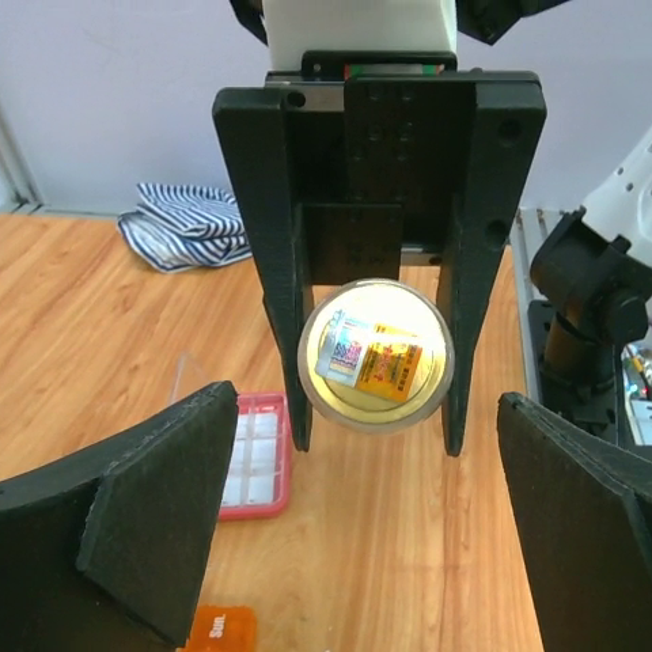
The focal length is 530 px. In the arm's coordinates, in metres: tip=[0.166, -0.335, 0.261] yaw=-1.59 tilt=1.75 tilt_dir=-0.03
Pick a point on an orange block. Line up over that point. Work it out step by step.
Orange block: at (223, 628)
Going straight down, the gripper lands at: (357, 396)
Error right in the picture ≈ -0.090 m
Error up in the picture ≈ 0.022 m (measured in the arm's xy plane; from this camera angle, the point appears below the landing spot)
Picture right, in the arm's axes = (cos(yaw), sin(yaw)) = (cos(-1.59), sin(-1.59)) = (-0.019, -1.000)
Picture up, in the arm's axes = (-sin(yaw), cos(yaw)) = (1.000, -0.019)
Move = error right × picture right + error up × picture up = -0.090 × (-0.019, -1.000) + 0.022 × (1.000, -0.019) = (0.024, 0.090) m
New position = tip + move = (0.166, -0.335) + (0.024, 0.090) = (0.190, -0.245) m
Length of the move = √(0.024² + 0.090²) = 0.093 m
Lined up already (within 0.02 m)? 0.093 ≥ 0.02, so no
